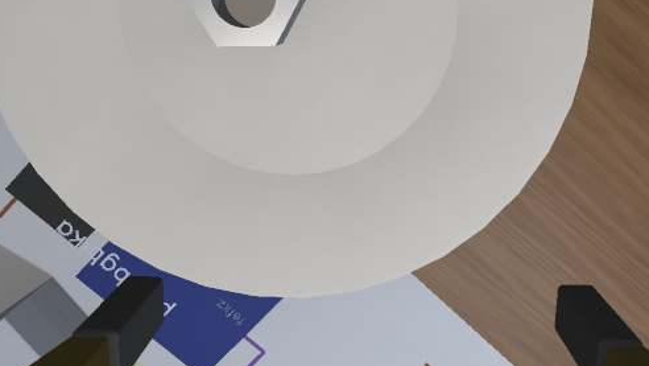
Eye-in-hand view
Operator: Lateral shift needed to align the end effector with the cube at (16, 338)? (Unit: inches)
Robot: 5.4 in left
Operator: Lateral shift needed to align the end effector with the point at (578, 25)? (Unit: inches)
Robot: 3.4 in right
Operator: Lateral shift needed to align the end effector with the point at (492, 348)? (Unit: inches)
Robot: 2.4 in right
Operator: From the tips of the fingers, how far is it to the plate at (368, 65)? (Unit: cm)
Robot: 11.9 cm
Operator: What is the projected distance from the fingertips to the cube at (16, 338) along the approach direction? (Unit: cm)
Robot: 7.9 cm
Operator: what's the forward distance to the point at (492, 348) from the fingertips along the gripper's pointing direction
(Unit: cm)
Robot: 11.7 cm
